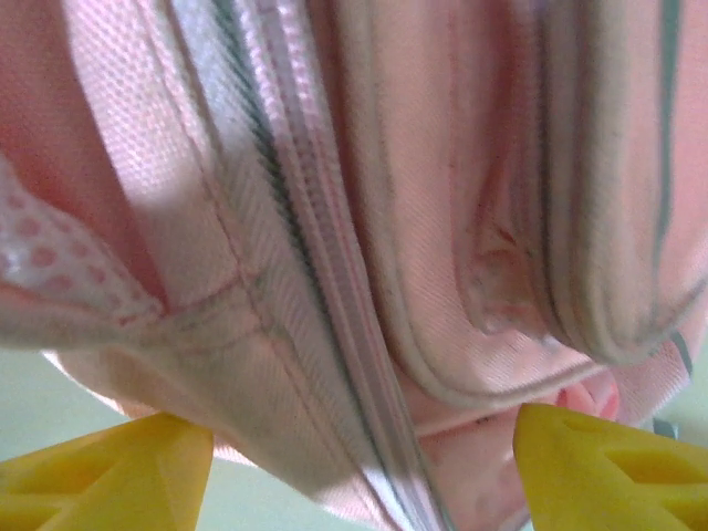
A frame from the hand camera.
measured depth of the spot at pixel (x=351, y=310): 6.9 cm.
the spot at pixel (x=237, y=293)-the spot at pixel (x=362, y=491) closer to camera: The spot at pixel (x=237, y=293).
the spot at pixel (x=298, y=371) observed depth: 6.7 cm.
